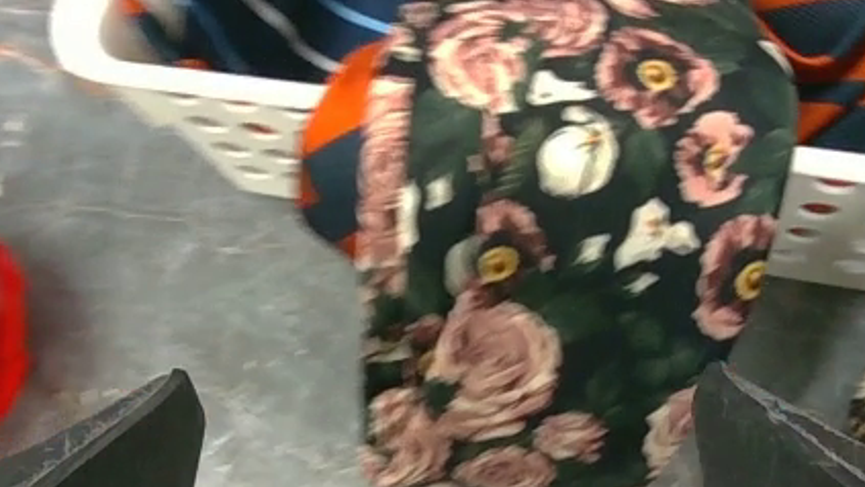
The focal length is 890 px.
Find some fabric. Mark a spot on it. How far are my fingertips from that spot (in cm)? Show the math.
Where the fingertips would meet: pixel (444, 393), depth: about 15.0 cm
Fabric: pixel (581, 115), depth: about 16.2 cm
Forward = object depth - fingertip depth = 16.2 - 15.0 = 1.2 cm
Right of the fingertips: about 2.5 cm
Down from the fingertips: about -4.9 cm
Distance = sqrt(forward^2 + right^2 + down^2) = sqrt(1.2^2 + 2.5^2 + (-4.9)^2) = 5.6 cm
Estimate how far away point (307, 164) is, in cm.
18.3
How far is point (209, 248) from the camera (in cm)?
27.5
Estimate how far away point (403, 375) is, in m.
0.182
